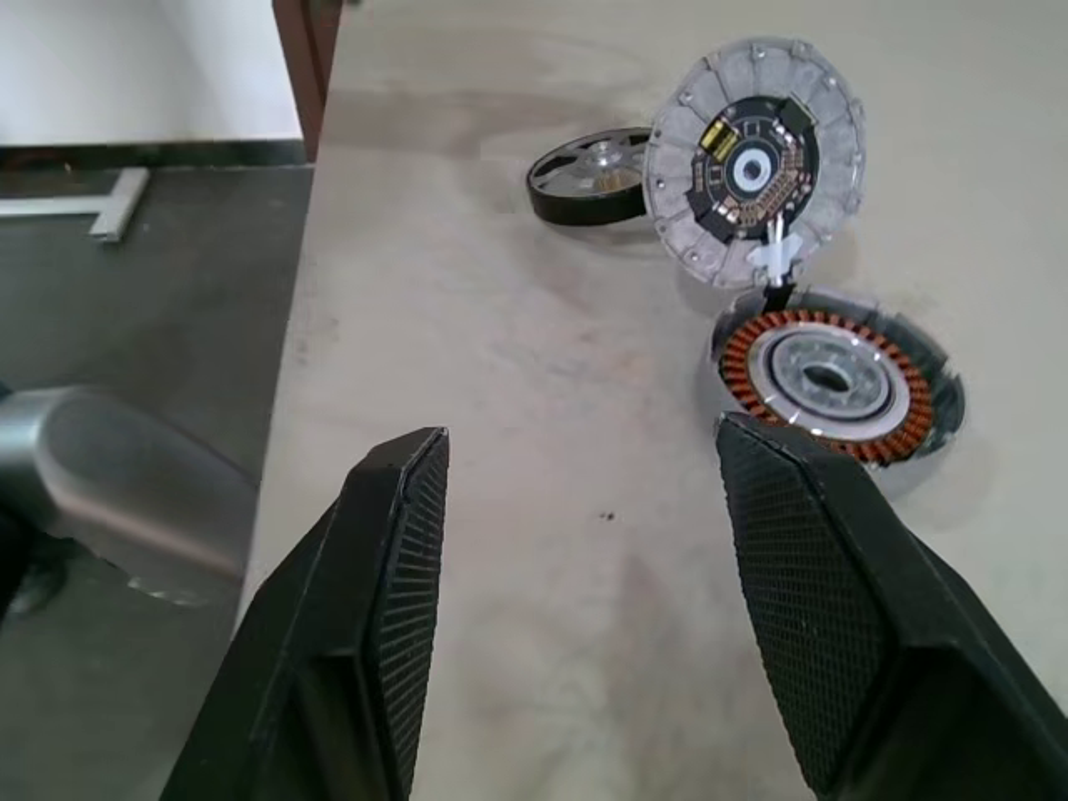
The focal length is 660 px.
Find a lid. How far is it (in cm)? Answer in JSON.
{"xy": [755, 154], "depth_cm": 25.8}
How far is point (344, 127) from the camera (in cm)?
40.7
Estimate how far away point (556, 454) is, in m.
0.244
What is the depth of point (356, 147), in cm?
39.2
